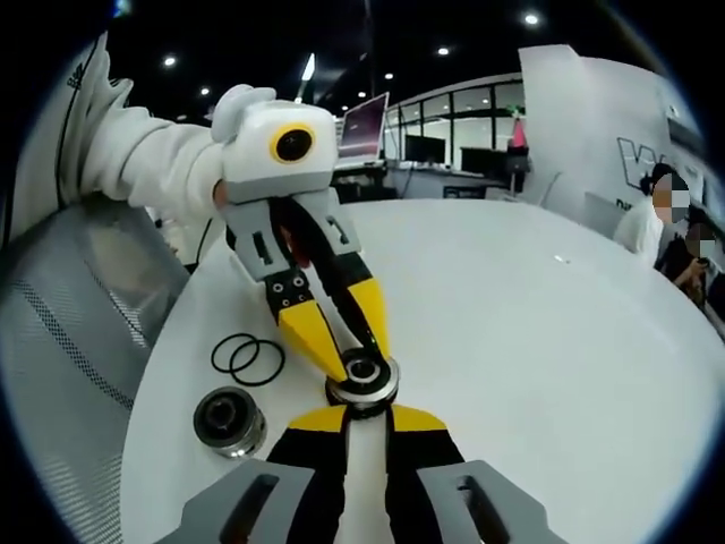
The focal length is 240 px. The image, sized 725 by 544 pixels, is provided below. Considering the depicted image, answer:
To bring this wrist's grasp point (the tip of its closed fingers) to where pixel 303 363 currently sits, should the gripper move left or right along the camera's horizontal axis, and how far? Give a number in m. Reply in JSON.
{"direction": "left", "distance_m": 0.049}

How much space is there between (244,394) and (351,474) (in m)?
0.07

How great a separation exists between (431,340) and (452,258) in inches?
6.57

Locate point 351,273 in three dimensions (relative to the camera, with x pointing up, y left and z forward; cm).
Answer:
(0.8, 0.8, 14.5)

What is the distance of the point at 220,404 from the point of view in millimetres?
105

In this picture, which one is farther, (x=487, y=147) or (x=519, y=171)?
(x=487, y=147)

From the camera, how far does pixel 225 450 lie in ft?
0.29

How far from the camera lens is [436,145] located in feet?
7.58

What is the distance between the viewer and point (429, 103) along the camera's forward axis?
3.29 m

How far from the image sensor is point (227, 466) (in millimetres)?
88

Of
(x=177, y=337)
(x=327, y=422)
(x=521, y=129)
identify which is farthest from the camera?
(x=521, y=129)

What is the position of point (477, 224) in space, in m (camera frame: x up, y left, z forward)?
(0.135, -0.241, 0.465)

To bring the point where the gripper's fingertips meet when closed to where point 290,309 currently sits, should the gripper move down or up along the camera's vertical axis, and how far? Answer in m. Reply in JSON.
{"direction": "up", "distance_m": 0.050}

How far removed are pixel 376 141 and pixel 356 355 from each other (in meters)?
0.68

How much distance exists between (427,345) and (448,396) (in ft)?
0.16

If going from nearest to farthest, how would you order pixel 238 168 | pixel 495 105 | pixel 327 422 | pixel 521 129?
pixel 327 422
pixel 238 168
pixel 521 129
pixel 495 105

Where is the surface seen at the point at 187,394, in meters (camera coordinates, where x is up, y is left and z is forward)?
(-0.078, 0.129, 0.124)

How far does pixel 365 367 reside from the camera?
0.437 feet

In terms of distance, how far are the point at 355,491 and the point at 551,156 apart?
8.033ft

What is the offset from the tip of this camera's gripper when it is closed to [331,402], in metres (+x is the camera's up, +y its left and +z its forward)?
(-0.007, 0.024, 0.004)

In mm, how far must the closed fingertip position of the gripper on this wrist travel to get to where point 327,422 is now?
44

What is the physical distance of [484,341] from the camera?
0.17 metres

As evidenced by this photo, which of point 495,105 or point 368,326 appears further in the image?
point 495,105

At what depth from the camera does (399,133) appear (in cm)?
417.5

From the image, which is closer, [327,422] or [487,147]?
[327,422]

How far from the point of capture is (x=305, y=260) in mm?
178

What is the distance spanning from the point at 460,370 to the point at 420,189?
7.408 ft
